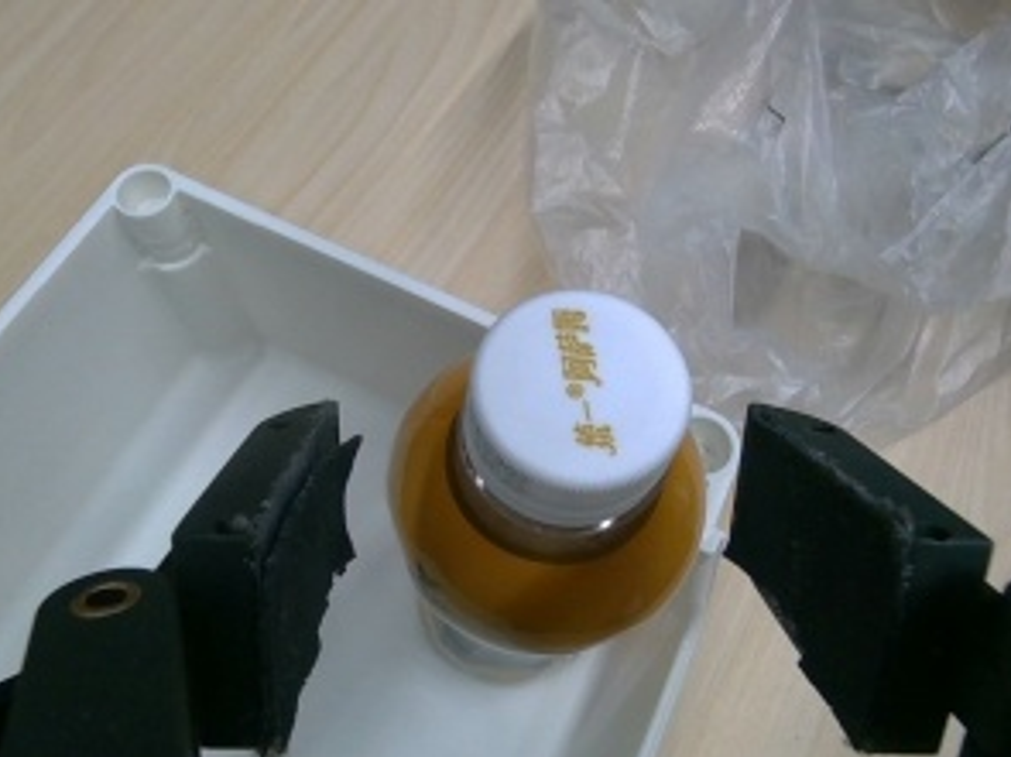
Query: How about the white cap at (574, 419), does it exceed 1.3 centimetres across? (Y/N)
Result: Y
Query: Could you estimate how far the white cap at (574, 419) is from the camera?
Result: 3.7 inches
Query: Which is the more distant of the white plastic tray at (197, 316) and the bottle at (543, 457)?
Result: the white plastic tray
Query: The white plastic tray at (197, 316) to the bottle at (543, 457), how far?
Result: 8.0 inches
